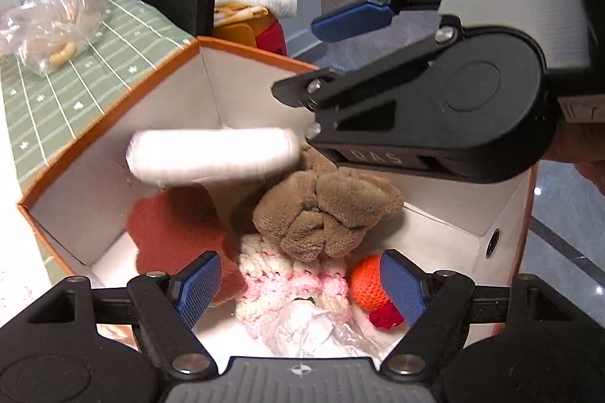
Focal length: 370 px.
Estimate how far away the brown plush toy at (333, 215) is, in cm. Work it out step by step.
Actual size ≈ 6.3 cm
Edge pixels: (287, 175), (362, 240)
Size in the image = sqrt((362 - 287)^2 + (240 - 175)^2) = 99 px
Depth = focal length * actual size / size in the image = 370 * 6.3 / 99 = 23.5 cm
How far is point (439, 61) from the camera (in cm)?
10.1
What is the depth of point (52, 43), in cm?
47.7
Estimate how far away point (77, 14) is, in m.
0.477
